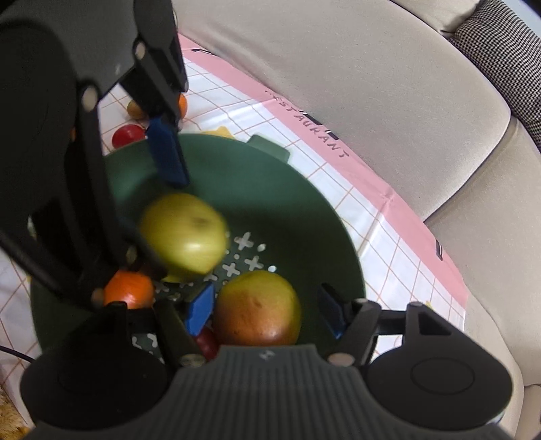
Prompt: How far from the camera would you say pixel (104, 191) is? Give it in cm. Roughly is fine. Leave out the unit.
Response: 7

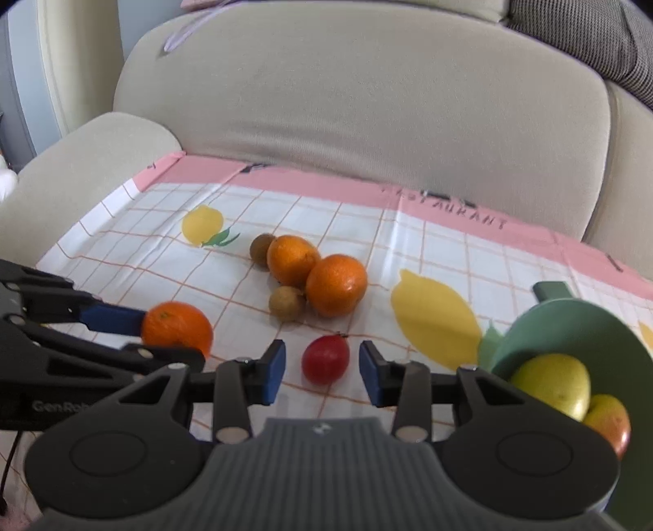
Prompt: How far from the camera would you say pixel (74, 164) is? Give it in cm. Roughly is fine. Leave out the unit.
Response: 37

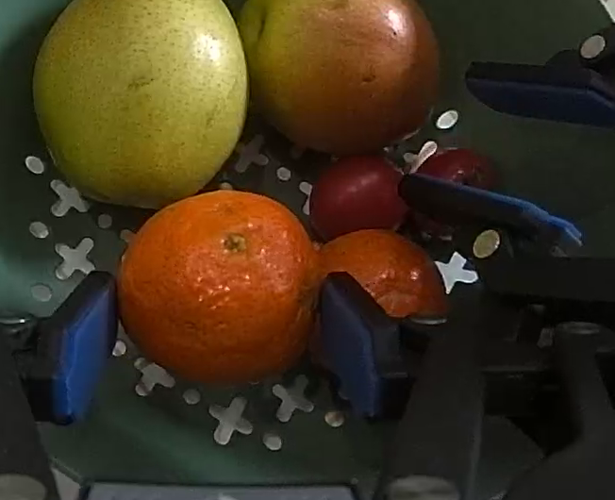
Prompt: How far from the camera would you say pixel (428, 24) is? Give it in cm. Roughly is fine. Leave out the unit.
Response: 22

